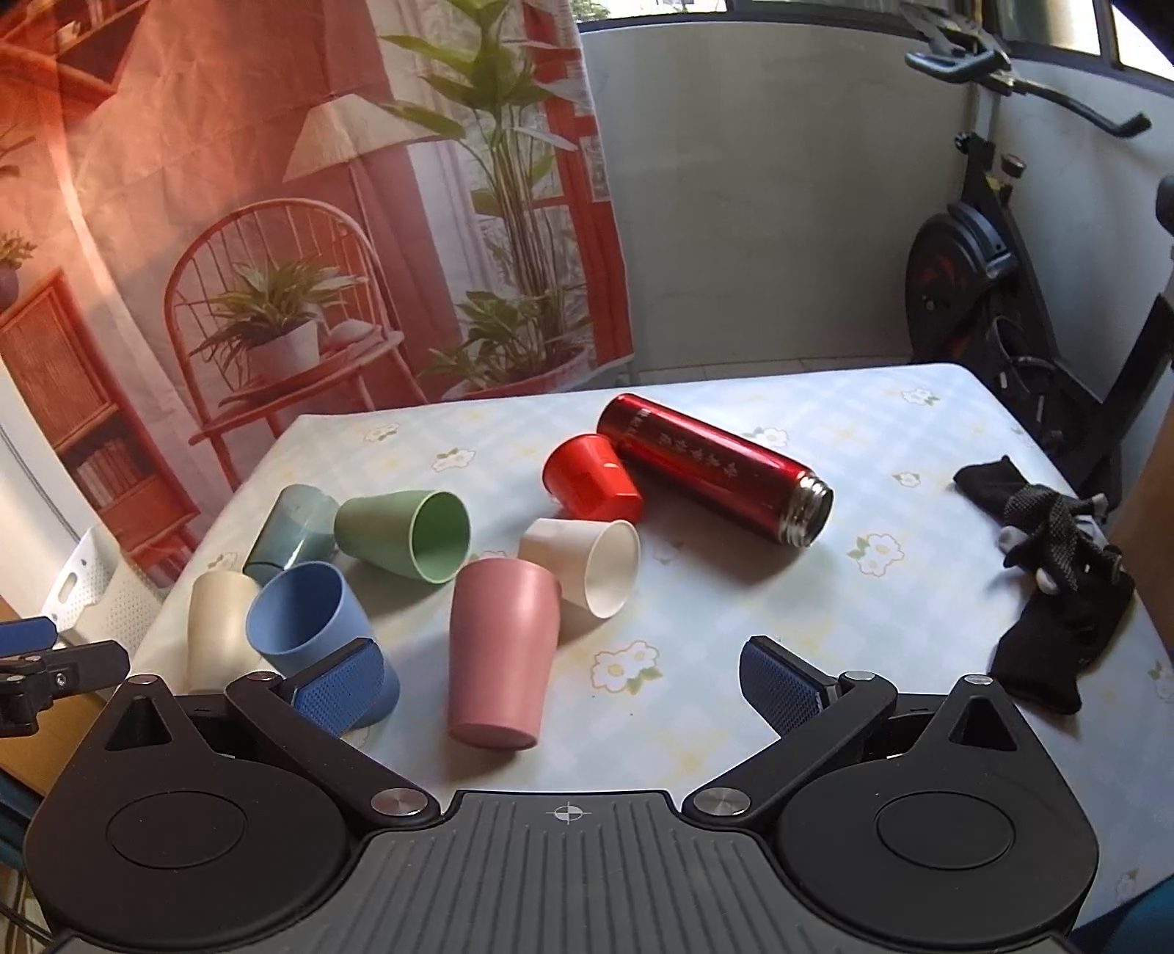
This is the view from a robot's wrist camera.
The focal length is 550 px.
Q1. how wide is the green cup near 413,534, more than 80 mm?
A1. nope

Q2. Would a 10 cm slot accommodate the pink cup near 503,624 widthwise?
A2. yep

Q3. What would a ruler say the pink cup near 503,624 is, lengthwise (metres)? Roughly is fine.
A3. 0.12 m

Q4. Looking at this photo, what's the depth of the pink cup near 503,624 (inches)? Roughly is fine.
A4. 12 in

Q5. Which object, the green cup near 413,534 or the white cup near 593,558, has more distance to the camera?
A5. the green cup

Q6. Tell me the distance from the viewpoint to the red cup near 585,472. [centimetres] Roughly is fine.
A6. 41 cm

